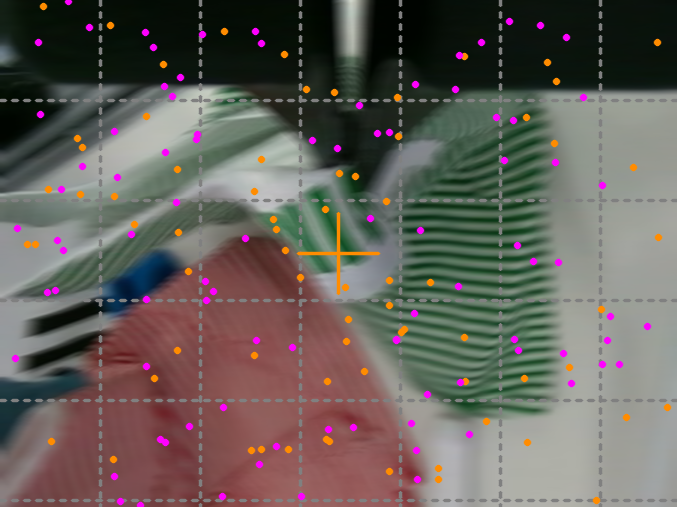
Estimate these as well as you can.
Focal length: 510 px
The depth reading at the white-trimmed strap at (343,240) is 14.0 cm.
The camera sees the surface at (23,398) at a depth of 37.9 cm.
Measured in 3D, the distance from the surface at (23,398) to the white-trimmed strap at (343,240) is 35.7 cm.
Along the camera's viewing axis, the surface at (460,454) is 42.2 cm out.
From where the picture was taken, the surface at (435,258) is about 38.6 cm away.
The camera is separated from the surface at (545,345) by 39.2 cm.
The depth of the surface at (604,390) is 38.7 cm.
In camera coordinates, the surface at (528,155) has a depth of 35.4 cm.
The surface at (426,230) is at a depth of 38.2 cm.
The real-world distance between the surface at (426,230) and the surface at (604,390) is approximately 18.6 cm.
